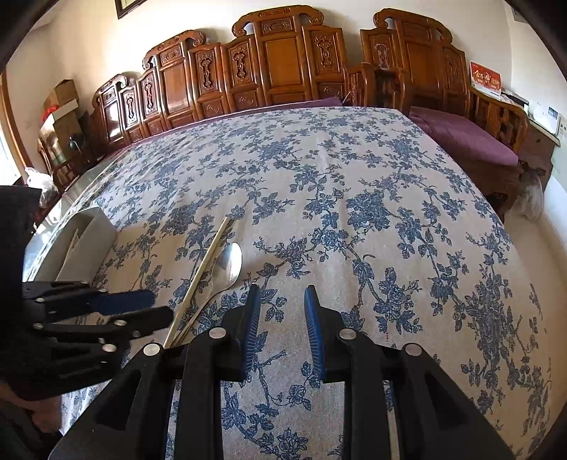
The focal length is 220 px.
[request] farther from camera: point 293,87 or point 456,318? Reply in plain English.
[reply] Point 293,87 lies farther out.
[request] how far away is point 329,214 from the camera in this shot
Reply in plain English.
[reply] It's about 225 mm away.
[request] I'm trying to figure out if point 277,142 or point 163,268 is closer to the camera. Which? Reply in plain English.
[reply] Looks like point 163,268.
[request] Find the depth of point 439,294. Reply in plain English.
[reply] Around 143 mm.
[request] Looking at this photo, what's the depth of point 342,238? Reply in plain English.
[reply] Point 342,238 sits about 200 mm away.
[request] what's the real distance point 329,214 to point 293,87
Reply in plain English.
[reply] It's about 1110 mm.
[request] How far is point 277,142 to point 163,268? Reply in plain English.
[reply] Around 298 mm.
